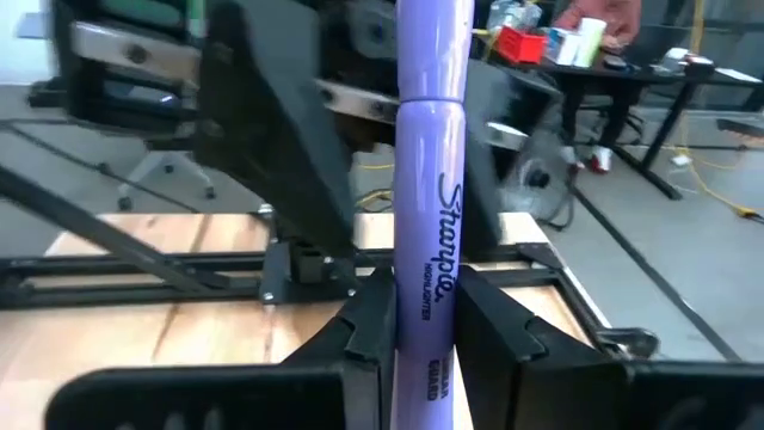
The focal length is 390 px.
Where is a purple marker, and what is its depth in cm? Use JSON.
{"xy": [427, 191], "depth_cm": 8.9}
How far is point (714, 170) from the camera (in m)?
3.05
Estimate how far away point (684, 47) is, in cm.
244.3
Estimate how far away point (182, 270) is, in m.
0.47
